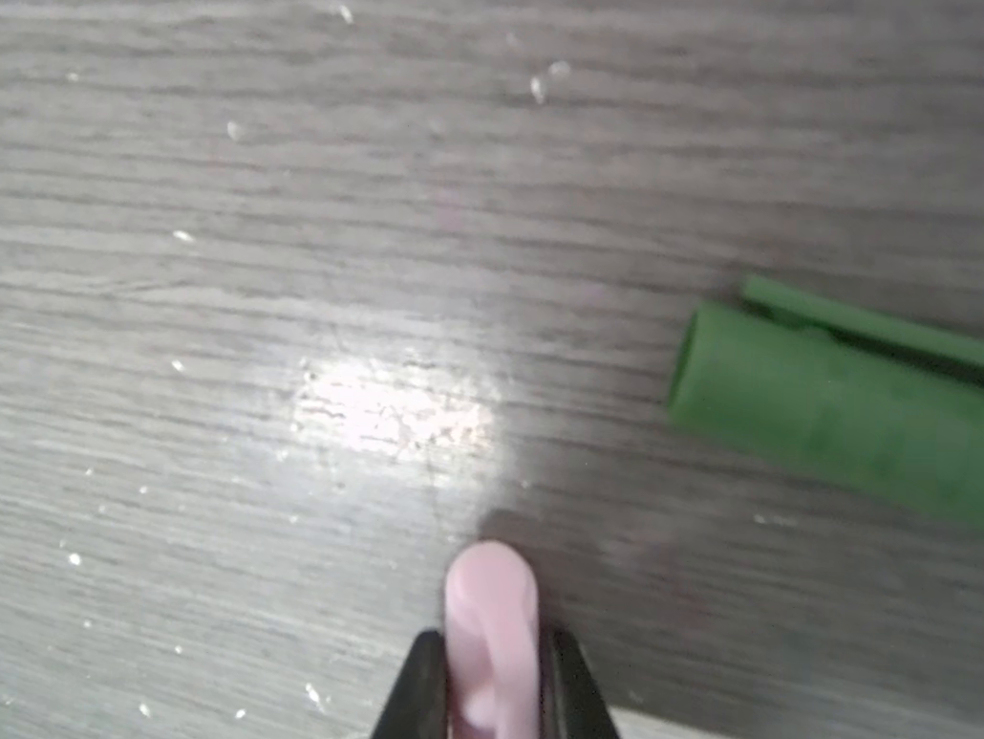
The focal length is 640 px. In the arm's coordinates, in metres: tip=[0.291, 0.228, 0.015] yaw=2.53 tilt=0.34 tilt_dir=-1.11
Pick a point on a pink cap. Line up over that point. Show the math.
Pink cap: at (491, 589)
Spot straight below the gripper: (490, 662)
Offset right in the image ~ 0.001 m
Offset up in the image ~ 0.014 m
Image right, in the arm's axes = (cos(yaw), sin(yaw)) = (cos(2.53), sin(2.53)) = (-0.819, 0.574)
Image up, in the arm's axes = (-sin(yaw), cos(yaw)) = (-0.574, -0.819)
Move = offset right * image right + offset up * image up = 0.001 * (-0.819, 0.574) + 0.014 * (-0.574, -0.819) = (-0.009, -0.011) m
New position = tip + move = (0.291, 0.228) + (-0.009, -0.011) = (0.282, 0.217) m
Distance to move = sqrt((-0.009)**2 + (-0.011)**2) = 0.014 m
Already lined up (within 0.02 m)? 0.014 < 0.02, so yes
